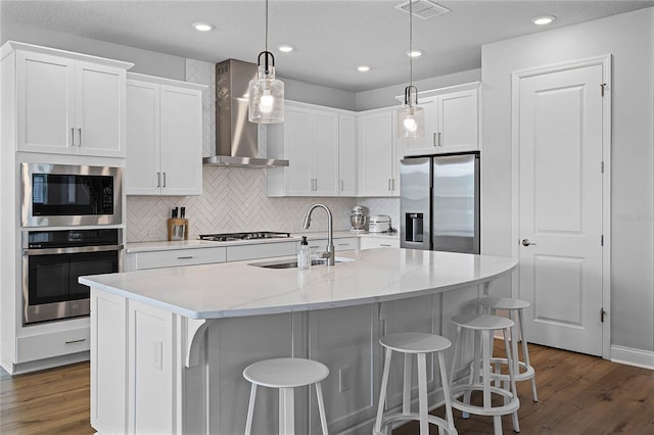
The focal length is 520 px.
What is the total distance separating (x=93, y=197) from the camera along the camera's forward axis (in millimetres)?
4113

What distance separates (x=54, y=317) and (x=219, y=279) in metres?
2.07

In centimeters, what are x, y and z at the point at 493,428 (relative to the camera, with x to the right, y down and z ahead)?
(93, 118, 292)

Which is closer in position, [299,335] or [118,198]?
[299,335]

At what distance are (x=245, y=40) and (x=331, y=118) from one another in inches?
71.4

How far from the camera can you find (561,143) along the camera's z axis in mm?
4355

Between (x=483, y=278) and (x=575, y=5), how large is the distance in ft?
8.04

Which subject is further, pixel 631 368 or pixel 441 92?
pixel 441 92

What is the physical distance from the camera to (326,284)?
2.44 metres

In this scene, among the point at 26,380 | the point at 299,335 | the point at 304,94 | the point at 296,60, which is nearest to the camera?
the point at 299,335

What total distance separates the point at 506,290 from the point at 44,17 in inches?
178

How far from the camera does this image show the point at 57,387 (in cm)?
353

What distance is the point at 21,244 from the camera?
3.78m

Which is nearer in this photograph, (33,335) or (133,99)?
(33,335)

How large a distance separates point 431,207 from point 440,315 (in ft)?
7.51

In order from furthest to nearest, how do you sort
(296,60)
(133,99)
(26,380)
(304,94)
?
(304,94)
(296,60)
(133,99)
(26,380)

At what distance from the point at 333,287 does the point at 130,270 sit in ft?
8.34

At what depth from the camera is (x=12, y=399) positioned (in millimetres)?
3301

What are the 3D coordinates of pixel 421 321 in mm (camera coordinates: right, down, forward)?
(556, 611, 3082)

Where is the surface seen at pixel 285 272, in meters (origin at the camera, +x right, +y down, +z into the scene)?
(-0.22, 0.29, 2.82)

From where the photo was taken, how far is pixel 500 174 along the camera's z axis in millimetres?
4770

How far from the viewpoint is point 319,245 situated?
18.5 feet

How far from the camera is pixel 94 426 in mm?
2703
